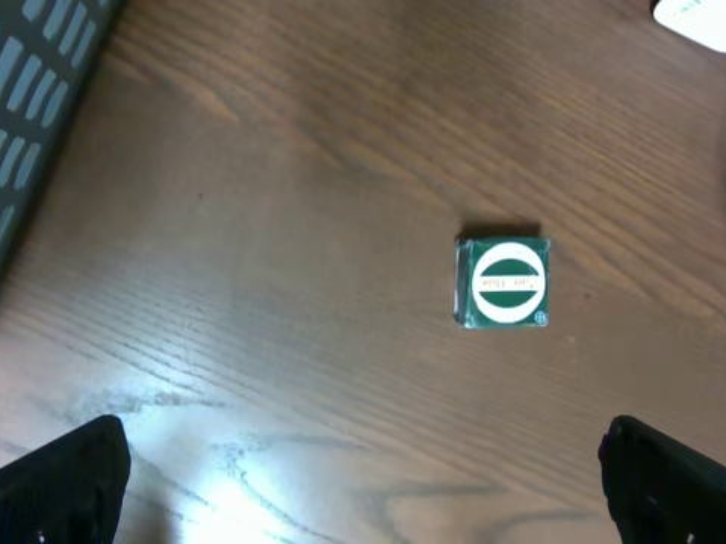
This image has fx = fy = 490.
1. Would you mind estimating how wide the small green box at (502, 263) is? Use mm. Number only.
67
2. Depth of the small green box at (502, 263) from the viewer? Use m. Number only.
0.342
